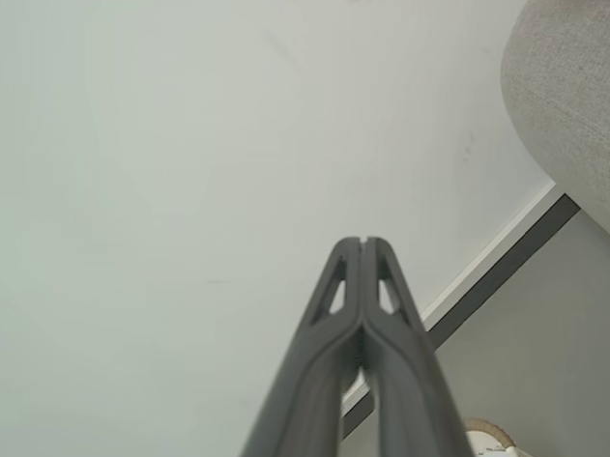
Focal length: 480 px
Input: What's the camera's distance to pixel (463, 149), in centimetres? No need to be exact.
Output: Approximately 60 centimetres
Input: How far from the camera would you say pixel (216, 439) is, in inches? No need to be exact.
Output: Approximately 34 inches
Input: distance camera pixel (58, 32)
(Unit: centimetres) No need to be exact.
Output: Approximately 54 centimetres
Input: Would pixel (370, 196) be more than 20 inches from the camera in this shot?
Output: Yes
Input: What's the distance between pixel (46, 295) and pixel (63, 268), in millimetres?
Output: Approximately 56 millimetres
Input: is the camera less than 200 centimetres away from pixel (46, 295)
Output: Yes
